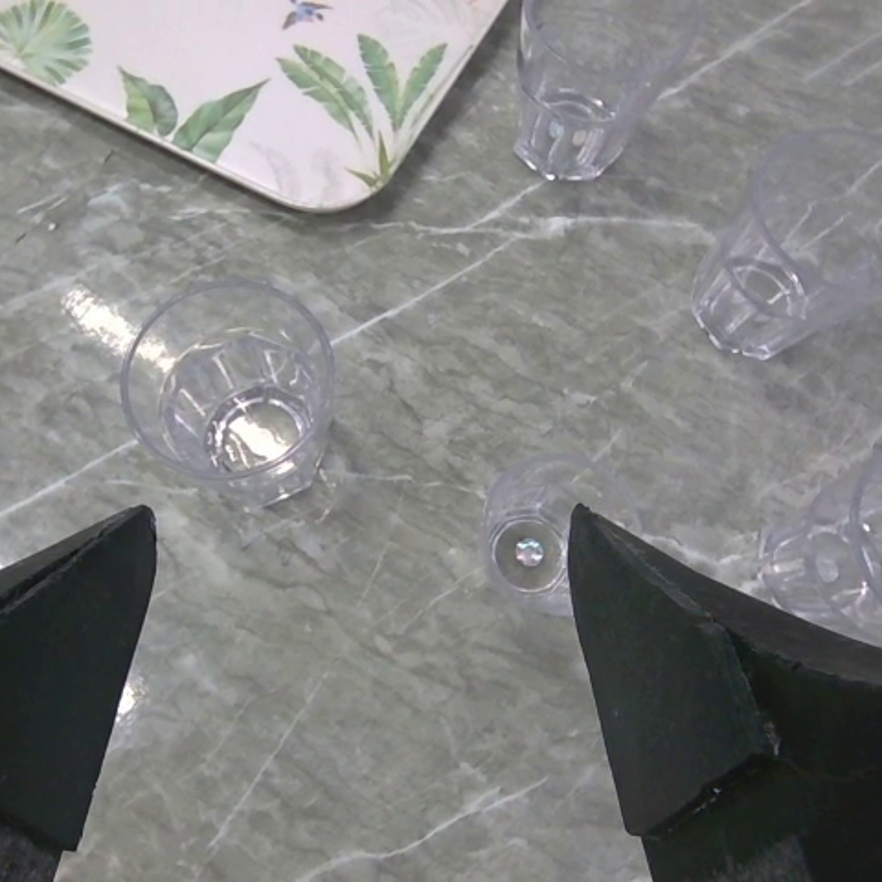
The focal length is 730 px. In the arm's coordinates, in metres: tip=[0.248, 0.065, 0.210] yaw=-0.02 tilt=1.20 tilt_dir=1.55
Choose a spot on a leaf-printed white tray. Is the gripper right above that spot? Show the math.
Leaf-printed white tray: at (302, 100)
Going straight down, the gripper lands at: (373, 611)
Error right in the image ~ -0.045 m
Error up in the image ~ 0.292 m
Image right, in the arm's axes = (cos(yaw), sin(yaw)) = (cos(-0.02), sin(-0.02)) = (1.000, -0.020)
Image up, in the arm's axes = (-sin(yaw), cos(yaw)) = (0.020, 1.000)
Move = error right * image right + error up * image up = -0.045 * (1.000, -0.020) + 0.292 * (0.020, 1.000) = (-0.039, 0.293) m
Goal = tip + move = (0.248, 0.065) + (-0.039, 0.293) = (0.209, 0.358) m
Length of the move = sqrt((-0.039)**2 + 0.293**2) = 0.296 m
Lined up (within 0.02 m)? 0.296 >= 0.02, so no
